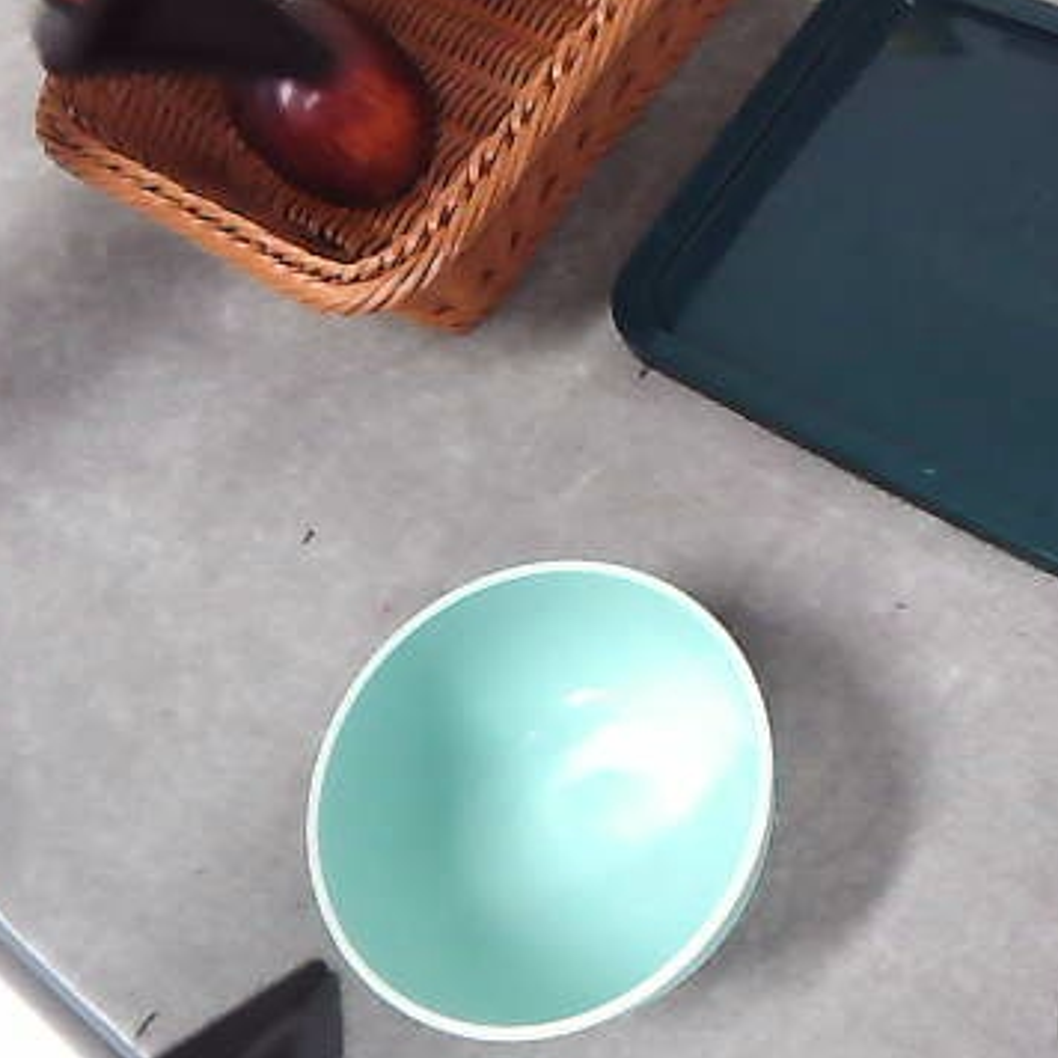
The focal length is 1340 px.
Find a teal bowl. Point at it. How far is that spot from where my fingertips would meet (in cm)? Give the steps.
Where the fingertips would meet: pixel (712, 1001), depth ≈ 12.3 cm
Teal bowl: pixel (542, 774), depth ≈ 38.1 cm
Forward = object depth − fingertip depth = 38.1 − 12.3 = 25.8 cm
Right of the fingertips ≈ -4.6 cm
Down from the fingertips ≈ -0.3 cm
Total distance = √(forward² + right² + down²) = √(25.8² + (-4.6)² + (-0.3)²) = 26.2 cm
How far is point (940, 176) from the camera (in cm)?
41.6
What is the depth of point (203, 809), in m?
0.414
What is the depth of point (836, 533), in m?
0.386
